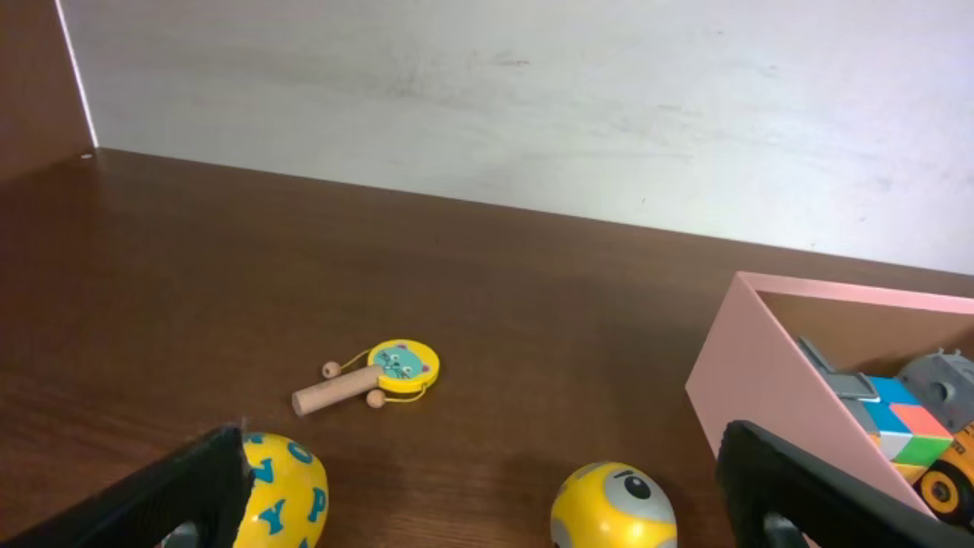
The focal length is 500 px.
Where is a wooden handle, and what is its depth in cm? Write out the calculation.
Position in the image: (312, 398)
Edge pixels: (294, 405), (381, 372)
Apparent size = √((381 - 294)² + (405 - 372)²) = 93 px
Actual size ≈ 5.7 cm
Distance from the camera = focal length × actual size / apparent size = 500 × 5.7 / 93 = 30.6 cm
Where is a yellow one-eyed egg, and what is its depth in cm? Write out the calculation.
Position in the image: (614, 509)
Edge pixels: (553, 505), (670, 505)
Apparent size = 670 - 553 = 117 px
Actual size ≈ 5.3 cm
Distance from the camera = focal length × actual size / apparent size = 500 × 5.3 / 117 = 22.6 cm
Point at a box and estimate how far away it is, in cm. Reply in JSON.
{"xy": [874, 326], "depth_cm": 33.2}
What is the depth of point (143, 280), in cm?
40.6
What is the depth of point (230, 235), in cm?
48.7
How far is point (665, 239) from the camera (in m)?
0.604
